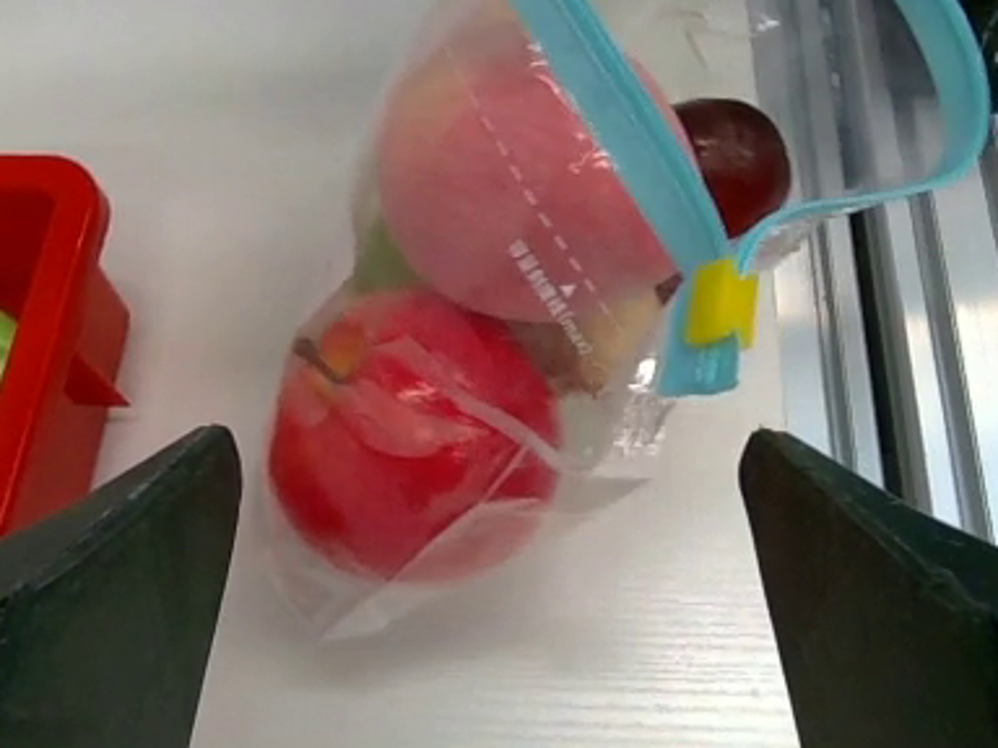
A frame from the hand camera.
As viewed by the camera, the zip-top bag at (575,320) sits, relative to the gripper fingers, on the right.
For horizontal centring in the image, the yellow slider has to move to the left.
